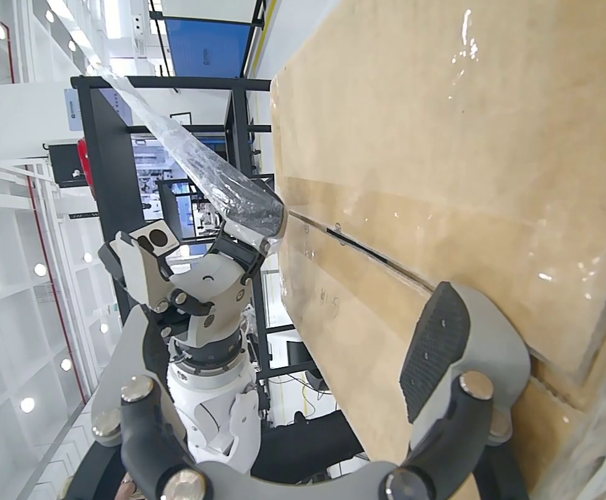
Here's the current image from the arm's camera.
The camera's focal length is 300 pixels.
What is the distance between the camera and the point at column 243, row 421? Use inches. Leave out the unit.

12.1

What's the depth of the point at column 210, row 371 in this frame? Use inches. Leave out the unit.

10.5

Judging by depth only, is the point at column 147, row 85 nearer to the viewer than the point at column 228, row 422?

no

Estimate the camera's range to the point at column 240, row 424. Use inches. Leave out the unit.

12.0

